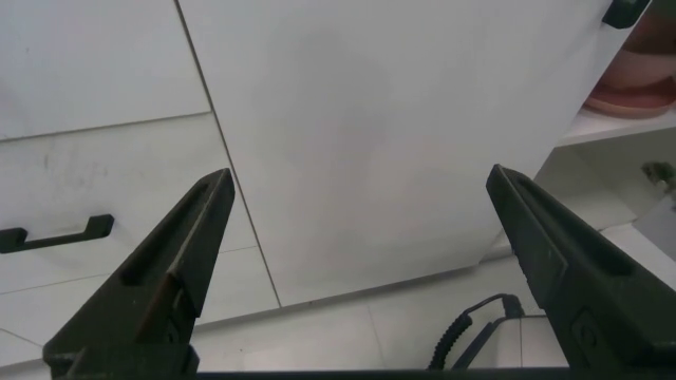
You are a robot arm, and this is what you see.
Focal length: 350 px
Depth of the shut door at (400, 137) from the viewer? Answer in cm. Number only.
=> 33.3
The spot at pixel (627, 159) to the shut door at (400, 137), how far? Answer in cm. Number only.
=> 67.2
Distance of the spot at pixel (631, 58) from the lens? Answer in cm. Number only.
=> 45.3
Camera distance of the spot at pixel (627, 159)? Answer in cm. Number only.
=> 71.8
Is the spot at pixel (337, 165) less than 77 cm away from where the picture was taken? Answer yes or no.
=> yes
